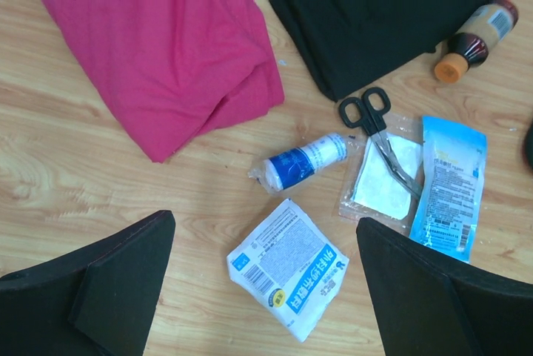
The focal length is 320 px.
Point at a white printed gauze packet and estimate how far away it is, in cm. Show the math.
Pixel: (286, 265)
Edge pixels: (252, 231), (329, 301)
Size in the image = √((329 − 252)² + (301 − 231)²) = 104 px
True size ≈ 10.4 cm
Depth = focal length × true size / size in the image = 320 × 10.4 / 104 = 32.0 cm
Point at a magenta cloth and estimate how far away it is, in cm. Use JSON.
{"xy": [175, 57], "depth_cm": 31.3}
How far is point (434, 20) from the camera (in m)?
0.35
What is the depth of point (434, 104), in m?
0.37
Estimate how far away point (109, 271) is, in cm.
9.1
